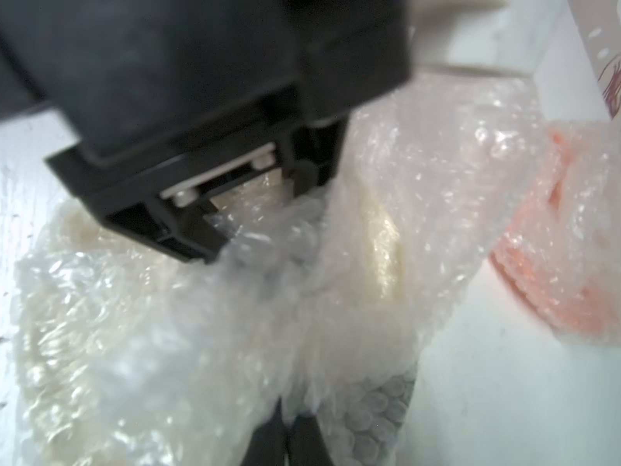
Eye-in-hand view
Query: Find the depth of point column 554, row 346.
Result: Approximately 20.9cm.
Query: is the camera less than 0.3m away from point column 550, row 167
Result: yes
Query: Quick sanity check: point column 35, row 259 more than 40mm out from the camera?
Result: yes
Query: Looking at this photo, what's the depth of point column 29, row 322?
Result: Point column 29, row 322 sits about 8.5cm away.
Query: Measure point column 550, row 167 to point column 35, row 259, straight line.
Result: The distance is about 28.7cm.
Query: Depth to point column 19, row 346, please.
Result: Roughly 8.2cm.
